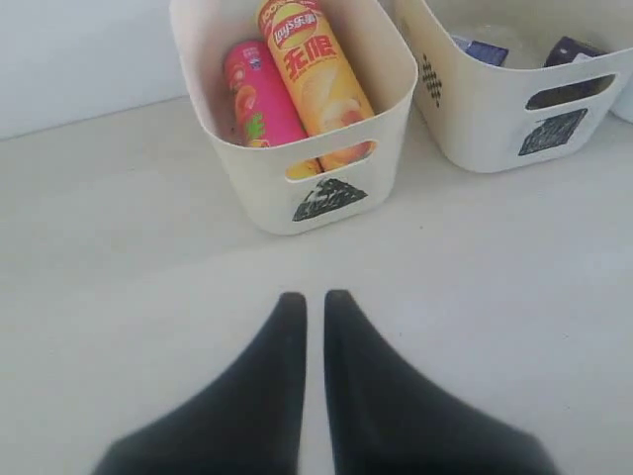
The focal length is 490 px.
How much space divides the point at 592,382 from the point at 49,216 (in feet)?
1.771

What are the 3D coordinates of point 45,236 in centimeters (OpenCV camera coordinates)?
(-28.0, 2.1, 51.2)

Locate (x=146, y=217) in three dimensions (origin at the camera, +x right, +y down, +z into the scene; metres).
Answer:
(-0.178, 0.002, 0.518)

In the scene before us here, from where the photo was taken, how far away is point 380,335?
425 mm

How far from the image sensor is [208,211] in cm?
51.7

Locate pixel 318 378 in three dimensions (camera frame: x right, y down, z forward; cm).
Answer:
(0.1, 3.0, 9.1)

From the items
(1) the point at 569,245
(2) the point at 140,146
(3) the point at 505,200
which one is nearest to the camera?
(1) the point at 569,245

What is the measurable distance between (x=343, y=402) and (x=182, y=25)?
18.43 inches

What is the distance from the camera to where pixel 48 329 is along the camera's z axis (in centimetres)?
45.0

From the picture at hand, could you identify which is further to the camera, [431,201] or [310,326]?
[431,201]

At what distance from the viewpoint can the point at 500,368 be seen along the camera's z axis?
1.323 ft

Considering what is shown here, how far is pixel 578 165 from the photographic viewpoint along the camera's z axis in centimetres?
51.3

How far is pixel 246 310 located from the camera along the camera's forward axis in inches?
17.65

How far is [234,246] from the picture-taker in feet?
1.606

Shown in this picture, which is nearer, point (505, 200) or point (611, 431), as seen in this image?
point (611, 431)

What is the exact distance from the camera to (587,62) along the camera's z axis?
1.301ft

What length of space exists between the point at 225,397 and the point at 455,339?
383mm

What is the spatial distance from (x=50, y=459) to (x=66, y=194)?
0.275 m

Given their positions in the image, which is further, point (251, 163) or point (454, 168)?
point (454, 168)

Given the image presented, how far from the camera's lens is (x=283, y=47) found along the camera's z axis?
0.507 m

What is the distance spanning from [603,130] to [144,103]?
1.778 ft

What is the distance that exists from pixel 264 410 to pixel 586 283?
0.451 meters

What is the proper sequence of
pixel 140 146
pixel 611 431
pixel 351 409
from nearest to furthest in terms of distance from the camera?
pixel 351 409 → pixel 611 431 → pixel 140 146
